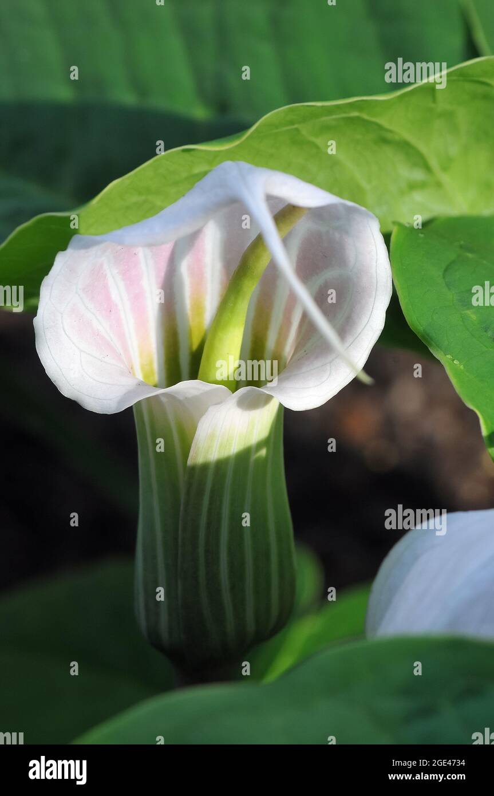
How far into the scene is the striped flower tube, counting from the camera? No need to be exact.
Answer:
273 millimeters
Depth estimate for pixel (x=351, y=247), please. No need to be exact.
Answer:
250 millimeters
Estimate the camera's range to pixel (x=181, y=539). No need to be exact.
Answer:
265 millimeters
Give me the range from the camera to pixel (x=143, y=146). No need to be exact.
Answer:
333 millimeters
